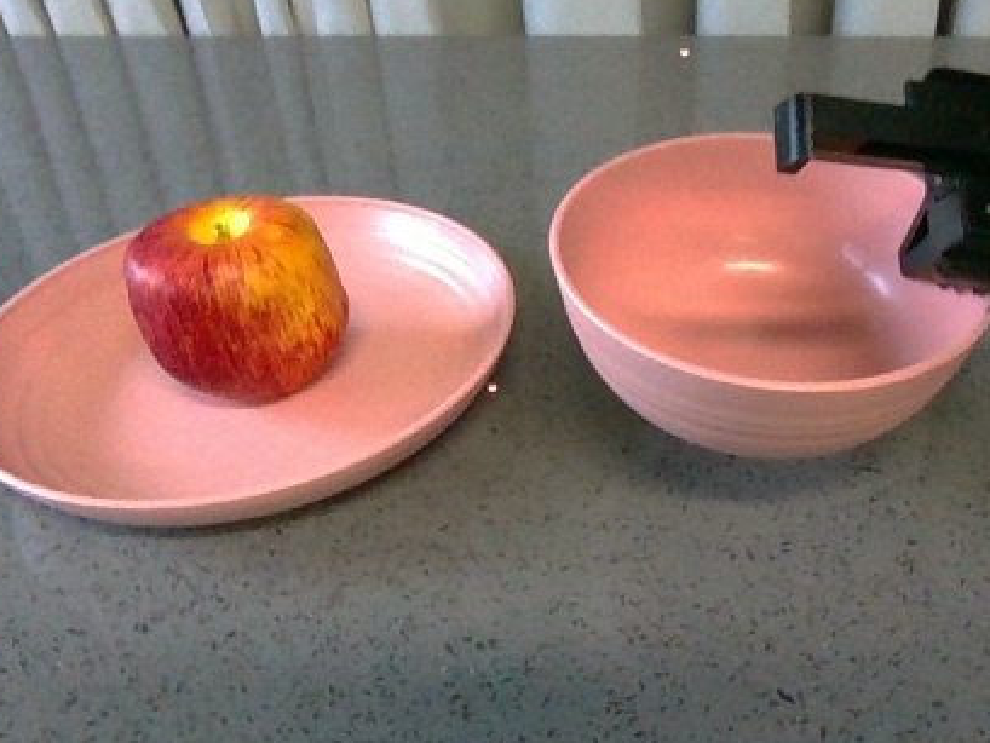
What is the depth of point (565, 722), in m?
0.247
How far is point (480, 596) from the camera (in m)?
0.281
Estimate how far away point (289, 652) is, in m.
0.265
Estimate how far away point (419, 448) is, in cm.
31.4
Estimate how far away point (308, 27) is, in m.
0.706
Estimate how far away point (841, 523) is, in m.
0.304
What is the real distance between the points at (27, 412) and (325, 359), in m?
0.106
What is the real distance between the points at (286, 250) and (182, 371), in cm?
5.3
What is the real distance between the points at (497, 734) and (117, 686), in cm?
10.5
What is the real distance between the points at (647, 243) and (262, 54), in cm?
48.0
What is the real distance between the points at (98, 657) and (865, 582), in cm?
22.0
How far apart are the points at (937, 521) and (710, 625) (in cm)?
8.7
